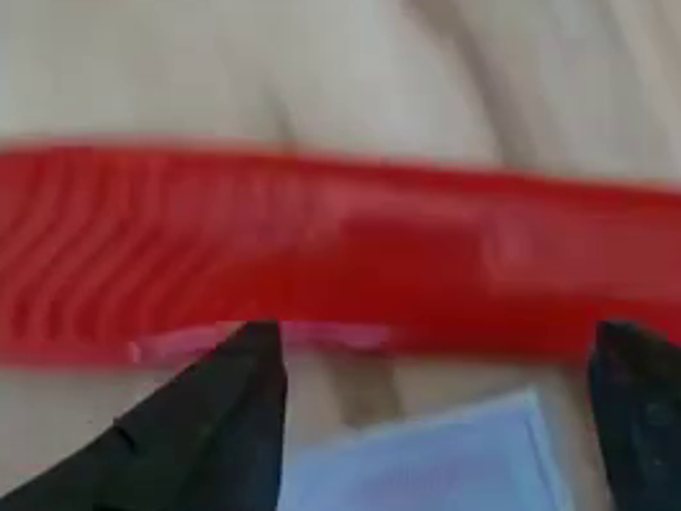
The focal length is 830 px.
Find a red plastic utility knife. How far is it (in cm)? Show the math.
Position in the image: (57, 255)
Endpoints: (373, 163), (373, 350)
Size in the image = 350 - 163 = 187 px
Actual size: about 2.6 cm
Depth = focal length * actual size / size in the image = 830 * 2.6 / 187 = 11.5 cm
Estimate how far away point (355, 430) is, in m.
0.129
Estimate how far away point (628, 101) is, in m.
0.135
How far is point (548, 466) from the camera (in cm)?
12.7
